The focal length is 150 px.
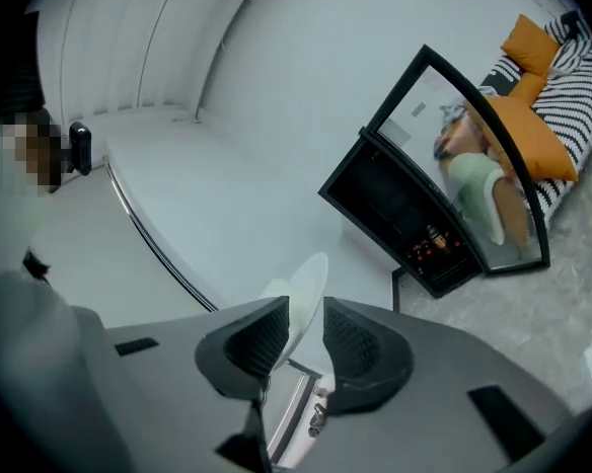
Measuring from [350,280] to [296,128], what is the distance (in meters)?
1.141

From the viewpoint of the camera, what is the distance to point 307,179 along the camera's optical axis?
115.2 cm

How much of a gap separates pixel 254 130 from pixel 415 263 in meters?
1.538

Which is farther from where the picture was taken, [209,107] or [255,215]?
[209,107]

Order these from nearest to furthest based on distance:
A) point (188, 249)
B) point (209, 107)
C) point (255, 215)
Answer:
point (188, 249)
point (255, 215)
point (209, 107)

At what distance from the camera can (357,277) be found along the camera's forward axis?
3.210 ft

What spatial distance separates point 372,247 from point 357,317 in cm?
124.7

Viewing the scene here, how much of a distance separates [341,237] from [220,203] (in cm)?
87.3

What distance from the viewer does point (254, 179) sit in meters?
1.078

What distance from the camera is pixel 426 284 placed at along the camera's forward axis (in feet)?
2.263

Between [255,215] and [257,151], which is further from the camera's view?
[257,151]

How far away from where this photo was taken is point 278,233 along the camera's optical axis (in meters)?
0.869

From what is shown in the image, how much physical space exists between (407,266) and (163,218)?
1224 mm

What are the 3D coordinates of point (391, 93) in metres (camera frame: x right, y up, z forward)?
(0.287, 0.430, 0.301)

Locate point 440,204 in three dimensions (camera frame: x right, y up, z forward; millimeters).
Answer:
(563, 118, 449)

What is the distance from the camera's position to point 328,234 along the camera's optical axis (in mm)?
1107

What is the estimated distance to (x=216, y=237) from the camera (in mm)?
669

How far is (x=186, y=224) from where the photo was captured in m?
0.628

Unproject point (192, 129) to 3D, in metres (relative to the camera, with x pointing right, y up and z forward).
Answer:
(-1.020, 1.011, 1.123)

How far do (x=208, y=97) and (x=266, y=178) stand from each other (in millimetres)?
1163

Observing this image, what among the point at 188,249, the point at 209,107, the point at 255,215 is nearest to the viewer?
the point at 188,249

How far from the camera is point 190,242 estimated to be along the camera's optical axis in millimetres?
592

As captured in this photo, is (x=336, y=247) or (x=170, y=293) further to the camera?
(x=336, y=247)
